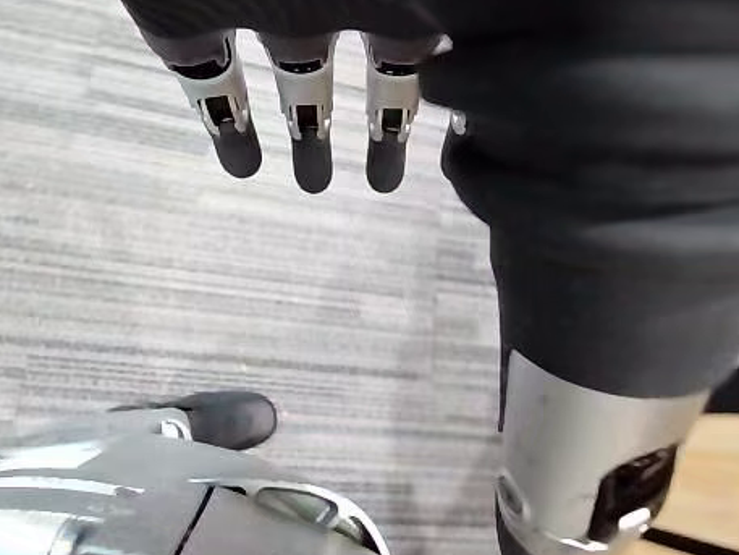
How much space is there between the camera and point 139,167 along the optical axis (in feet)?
2.14

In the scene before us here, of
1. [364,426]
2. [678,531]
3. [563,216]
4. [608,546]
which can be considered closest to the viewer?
[563,216]

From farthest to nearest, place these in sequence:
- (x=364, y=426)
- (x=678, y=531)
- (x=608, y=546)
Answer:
(x=364, y=426), (x=678, y=531), (x=608, y=546)

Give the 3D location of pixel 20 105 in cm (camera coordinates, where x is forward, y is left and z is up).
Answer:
(64.4, 45.4, 22.2)

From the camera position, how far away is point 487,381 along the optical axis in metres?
0.66

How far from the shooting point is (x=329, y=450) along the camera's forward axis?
590mm

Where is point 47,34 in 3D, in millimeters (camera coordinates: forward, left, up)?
(682, 439, 330)

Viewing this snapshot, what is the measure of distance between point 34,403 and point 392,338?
1.404 feet

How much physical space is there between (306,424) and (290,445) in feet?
0.10

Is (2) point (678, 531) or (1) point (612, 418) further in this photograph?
(2) point (678, 531)

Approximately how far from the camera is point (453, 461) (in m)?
0.62

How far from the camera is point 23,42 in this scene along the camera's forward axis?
0.67 metres

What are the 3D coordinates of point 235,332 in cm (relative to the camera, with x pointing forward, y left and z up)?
(61.0, 16.9, -7.0)

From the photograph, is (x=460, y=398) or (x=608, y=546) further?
(x=460, y=398)

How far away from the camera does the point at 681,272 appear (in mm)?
66

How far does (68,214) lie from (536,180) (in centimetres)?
67.9

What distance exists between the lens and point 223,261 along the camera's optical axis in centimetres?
63.6

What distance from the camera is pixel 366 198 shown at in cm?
71.0

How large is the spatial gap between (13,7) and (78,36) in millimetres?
94

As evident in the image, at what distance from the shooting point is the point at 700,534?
15.93 inches

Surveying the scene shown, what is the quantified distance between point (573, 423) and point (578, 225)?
0.04 meters

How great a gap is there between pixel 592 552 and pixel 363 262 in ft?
1.91
